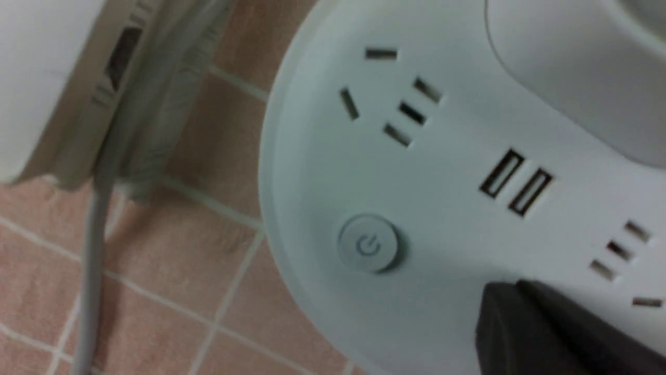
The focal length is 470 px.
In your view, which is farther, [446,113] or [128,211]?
[128,211]

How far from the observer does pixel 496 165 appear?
118 millimetres

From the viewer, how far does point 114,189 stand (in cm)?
15.7

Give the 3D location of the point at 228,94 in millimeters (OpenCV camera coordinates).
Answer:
(-33, -31, 150)

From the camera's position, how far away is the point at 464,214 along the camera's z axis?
0.121 metres

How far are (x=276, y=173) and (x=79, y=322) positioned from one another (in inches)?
3.92

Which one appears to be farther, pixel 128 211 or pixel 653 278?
pixel 128 211

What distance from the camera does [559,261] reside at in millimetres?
121

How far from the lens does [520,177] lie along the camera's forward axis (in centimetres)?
11.8

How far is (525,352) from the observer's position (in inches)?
3.45

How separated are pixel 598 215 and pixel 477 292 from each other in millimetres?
35

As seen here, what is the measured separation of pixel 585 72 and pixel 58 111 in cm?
12.0

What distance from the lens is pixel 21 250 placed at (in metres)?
0.165

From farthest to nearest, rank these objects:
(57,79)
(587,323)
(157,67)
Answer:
(157,67) > (57,79) > (587,323)

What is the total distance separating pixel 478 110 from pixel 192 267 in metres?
0.105

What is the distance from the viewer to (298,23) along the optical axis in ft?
0.474

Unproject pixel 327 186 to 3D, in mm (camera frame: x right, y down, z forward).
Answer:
(-2, -2, 122)

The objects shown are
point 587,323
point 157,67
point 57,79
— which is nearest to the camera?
point 587,323

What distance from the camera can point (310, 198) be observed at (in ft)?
0.405

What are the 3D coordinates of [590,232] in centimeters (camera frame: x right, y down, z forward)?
(6.5, 1.0, 11.9)

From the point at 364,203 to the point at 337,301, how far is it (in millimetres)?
28

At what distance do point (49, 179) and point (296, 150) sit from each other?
0.238 feet

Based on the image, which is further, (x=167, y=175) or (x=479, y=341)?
(x=167, y=175)
